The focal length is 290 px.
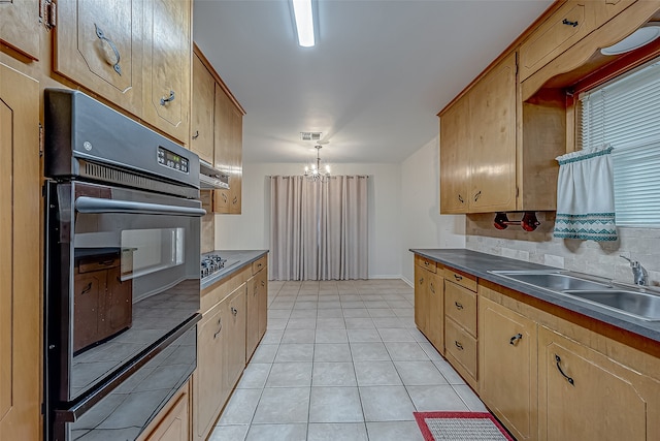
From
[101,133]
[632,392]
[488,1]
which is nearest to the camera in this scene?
[101,133]

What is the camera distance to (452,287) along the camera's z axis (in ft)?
8.06

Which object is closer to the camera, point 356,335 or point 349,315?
point 356,335

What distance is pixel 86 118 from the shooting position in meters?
0.67

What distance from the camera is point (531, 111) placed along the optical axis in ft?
6.72

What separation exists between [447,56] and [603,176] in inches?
51.6

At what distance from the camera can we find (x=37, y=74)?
626 millimetres

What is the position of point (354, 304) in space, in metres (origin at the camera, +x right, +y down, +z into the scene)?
(0.37, 1.28, 4.48)

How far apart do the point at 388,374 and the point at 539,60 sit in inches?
98.9

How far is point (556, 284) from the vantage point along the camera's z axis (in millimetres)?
1909

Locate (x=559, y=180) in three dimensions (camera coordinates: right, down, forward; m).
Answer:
(1.57, -0.27, 2.00)

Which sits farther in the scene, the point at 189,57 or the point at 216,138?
the point at 216,138

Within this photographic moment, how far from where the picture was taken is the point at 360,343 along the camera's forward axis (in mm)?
3057

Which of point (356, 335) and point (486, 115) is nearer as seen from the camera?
point (486, 115)

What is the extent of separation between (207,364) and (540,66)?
268 centimetres

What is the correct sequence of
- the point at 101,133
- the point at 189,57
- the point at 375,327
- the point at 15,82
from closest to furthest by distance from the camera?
1. the point at 15,82
2. the point at 101,133
3. the point at 189,57
4. the point at 375,327

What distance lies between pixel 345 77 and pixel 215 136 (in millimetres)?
1219

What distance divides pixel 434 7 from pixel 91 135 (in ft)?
6.13

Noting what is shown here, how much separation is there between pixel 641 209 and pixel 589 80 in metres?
0.90

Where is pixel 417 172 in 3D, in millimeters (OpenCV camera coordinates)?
(1572, -856, 5293)

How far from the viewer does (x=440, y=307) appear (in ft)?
8.82

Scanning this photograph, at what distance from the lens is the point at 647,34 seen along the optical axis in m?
1.42

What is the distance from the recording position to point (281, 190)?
241 inches
